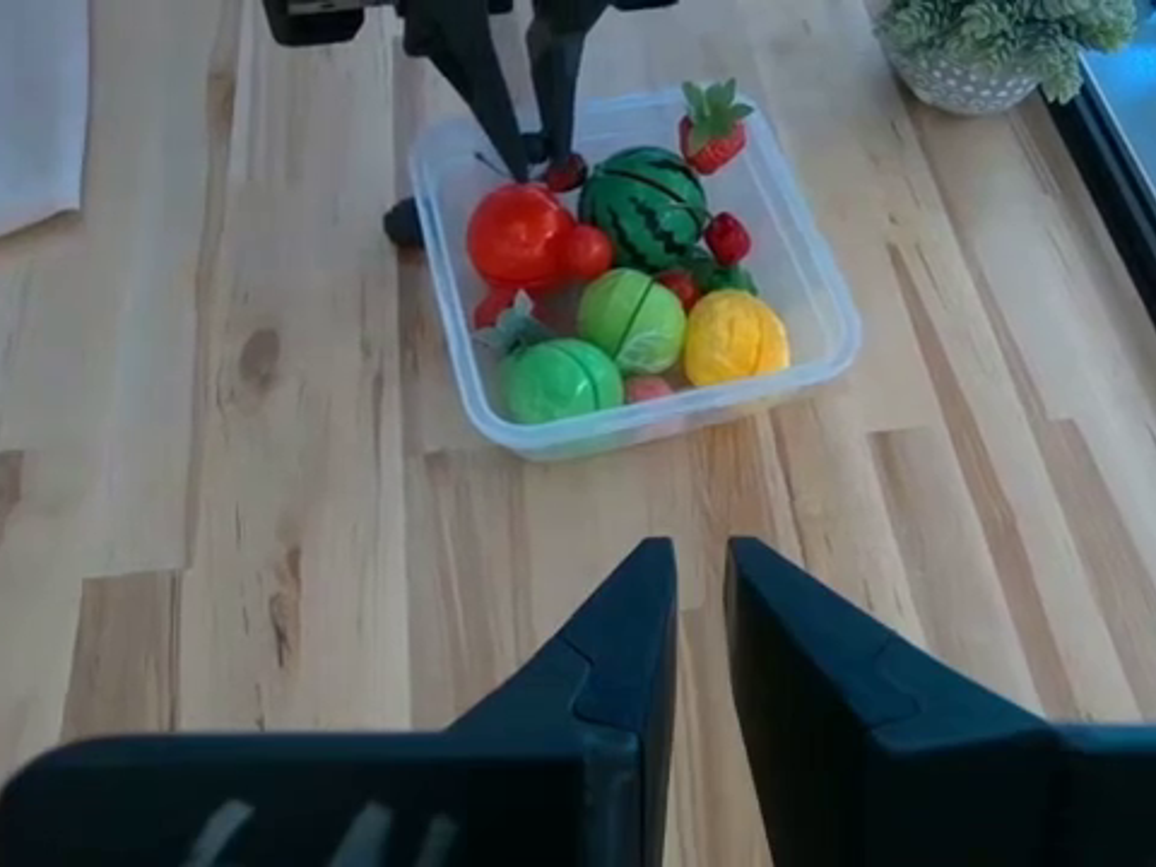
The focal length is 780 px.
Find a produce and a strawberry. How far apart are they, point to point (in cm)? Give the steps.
Produce: pixel (629, 309), depth: about 36.8 cm
Strawberry: pixel (714, 116), depth: about 38.6 cm
Gap in the image plane: about 10.8 cm
Depth gap = 38.6 - 36.8 = 1.8 cm
Straight-line distance = sqrt(gap in the image plane^2 + depth gap^2) = sqrt(10.8^2 + 1.8^2) = 10.9 cm
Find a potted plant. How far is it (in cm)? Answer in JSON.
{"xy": [976, 49], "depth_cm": 43.5}
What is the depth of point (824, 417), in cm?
40.9
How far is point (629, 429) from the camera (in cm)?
34.6
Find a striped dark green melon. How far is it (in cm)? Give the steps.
Location: (646, 201)
Edge pixels: (607, 160), (685, 255)
Span in pixels = sqrt((685 - 607)^2 + (255 - 160)^2) = 123 px
True span: about 6.1 cm
Distance from the camera = focal length * true span / span in pixels = 780 * 6.1 / 123 = 38.7 cm
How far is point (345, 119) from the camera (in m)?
0.48
